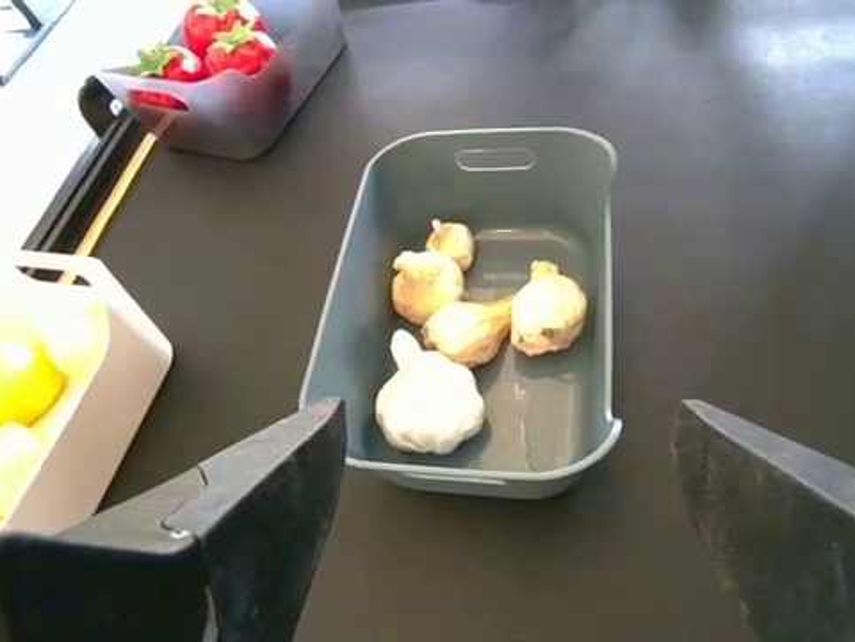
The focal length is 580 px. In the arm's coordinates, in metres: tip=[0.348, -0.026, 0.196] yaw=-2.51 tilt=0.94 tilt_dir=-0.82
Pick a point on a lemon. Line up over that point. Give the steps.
Lemon: pixel (0, 460)
Going straight down, the gripper lands at: (550, 598)
Gap right in the image: about -0.303 m
Gap up in the image: about 0.072 m
Image right, in the arm's axes = (cos(yaw), sin(yaw)) = (cos(-2.51), sin(-2.51)) = (-0.807, -0.590)
Image up, in the arm's axes = (-sin(yaw), cos(yaw)) = (0.590, -0.807)
Move = gap right * image right + gap up * image up = -0.303 * (-0.807, -0.590) + 0.072 * (0.590, -0.807) = (0.287, 0.121) m
Goal = tip + move = (0.348, -0.026) + (0.287, 0.121) = (0.635, 0.095) m
Distance to move = sqrt(0.287^2 + 0.121^2) = 0.311 m
Lined up before moving (within 0.02 m)? 0.311 >= 0.02, so no
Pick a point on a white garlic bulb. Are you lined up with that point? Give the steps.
White garlic bulb: pixel (547, 320)
Going straight down, the gripper lands at: (550, 598)
Gap right in the image: about 0.011 m
Gap up in the image: about 0.136 m
Image right, in the arm's axes = (cos(yaw), sin(yaw)) = (cos(-2.51), sin(-2.51)) = (-0.807, -0.590)
Image up, in the arm's axes = (-sin(yaw), cos(yaw)) = (0.590, -0.807)
Move = gap right * image right + gap up * image up = 0.011 * (-0.807, -0.590) + 0.136 * (0.590, -0.807) = (0.071, -0.116) m
Goal = tip + move = (0.348, -0.026) + (0.071, -0.116) = (0.419, -0.142) m
Distance to move = sqrt(0.071^2 + (-0.116)^2) = 0.136 m
Lined up (within 0.02 m)? 0.136 >= 0.02, so no
